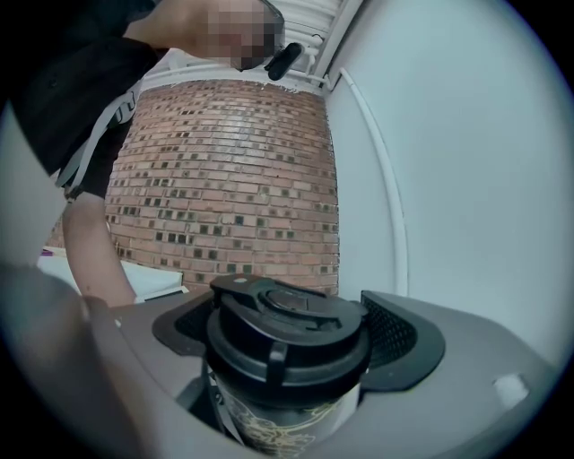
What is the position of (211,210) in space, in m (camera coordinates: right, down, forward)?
(-0.403, -0.084, 0.628)

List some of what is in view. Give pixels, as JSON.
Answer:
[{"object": "black lid", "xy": [285, 324]}]

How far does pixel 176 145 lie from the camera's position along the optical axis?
2.043 feet

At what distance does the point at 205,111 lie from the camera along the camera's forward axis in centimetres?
70.7

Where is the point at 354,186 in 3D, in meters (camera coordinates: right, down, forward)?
(0.339, -0.210, 0.663)

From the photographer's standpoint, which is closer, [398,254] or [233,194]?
[398,254]

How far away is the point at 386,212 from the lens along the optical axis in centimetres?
46.5

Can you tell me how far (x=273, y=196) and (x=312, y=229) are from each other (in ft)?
0.918

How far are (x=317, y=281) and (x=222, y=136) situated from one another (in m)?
1.035

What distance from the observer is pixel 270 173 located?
2.423 feet

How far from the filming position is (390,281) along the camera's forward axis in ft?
1.340

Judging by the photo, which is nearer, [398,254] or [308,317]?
[308,317]

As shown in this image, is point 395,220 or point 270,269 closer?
point 395,220

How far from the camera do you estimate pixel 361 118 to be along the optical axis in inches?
22.71

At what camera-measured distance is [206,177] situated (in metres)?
0.646

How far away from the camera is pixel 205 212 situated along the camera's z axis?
2.034 ft

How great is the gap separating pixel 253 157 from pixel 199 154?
32.5 centimetres

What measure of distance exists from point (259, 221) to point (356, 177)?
1.822ft
